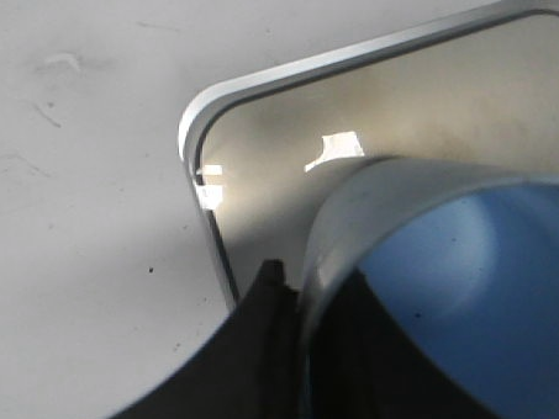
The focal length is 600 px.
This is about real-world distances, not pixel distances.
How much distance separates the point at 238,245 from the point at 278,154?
31 millimetres

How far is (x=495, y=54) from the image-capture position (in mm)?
184

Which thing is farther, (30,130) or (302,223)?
(30,130)

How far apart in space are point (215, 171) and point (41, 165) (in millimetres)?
74

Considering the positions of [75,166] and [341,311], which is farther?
[75,166]

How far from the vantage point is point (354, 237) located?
16.3 cm

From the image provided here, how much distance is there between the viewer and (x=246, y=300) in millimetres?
108

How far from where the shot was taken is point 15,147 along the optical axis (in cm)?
22.1

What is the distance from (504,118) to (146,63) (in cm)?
12.6

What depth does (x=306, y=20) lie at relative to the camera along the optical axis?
0.717 ft

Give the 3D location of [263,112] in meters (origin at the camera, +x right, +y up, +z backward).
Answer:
(-0.005, 0.030, -0.184)

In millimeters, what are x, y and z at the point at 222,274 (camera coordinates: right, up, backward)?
(-18, -20, -191)

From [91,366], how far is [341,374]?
6.39 inches

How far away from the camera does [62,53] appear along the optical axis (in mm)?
219

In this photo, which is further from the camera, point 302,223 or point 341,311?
point 302,223

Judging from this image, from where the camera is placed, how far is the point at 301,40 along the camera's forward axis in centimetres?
21.9

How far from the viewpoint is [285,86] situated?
0.602 ft

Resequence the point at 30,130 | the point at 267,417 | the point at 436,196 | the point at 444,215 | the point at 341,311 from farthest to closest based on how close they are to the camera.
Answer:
the point at 30,130 > the point at 444,215 > the point at 436,196 > the point at 341,311 > the point at 267,417

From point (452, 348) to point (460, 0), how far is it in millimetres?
126

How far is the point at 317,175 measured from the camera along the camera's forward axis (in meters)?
0.186

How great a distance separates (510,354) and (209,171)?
0.105m

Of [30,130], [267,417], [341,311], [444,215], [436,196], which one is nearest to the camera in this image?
[267,417]

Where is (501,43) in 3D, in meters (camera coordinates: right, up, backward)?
(0.069, 0.052, -0.184)
